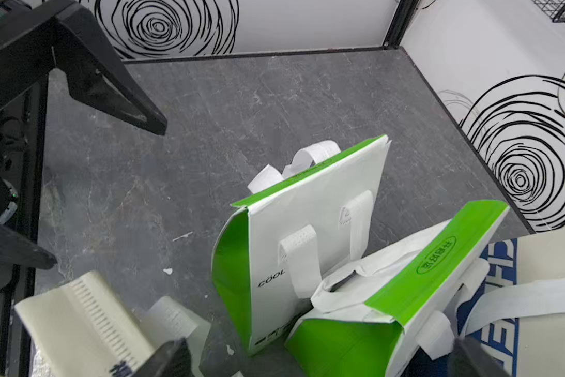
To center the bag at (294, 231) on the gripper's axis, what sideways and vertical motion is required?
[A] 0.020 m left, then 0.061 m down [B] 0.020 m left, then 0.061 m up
A
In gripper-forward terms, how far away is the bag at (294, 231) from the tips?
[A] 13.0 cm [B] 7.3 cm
A
